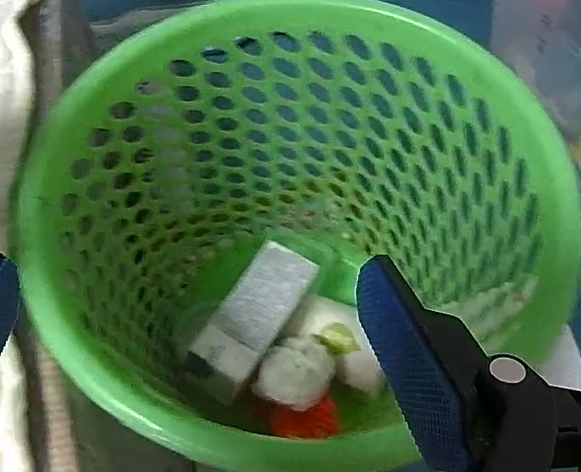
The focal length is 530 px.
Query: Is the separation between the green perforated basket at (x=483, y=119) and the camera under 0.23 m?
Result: Nope
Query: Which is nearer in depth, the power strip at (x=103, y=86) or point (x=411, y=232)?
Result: Power strip not found
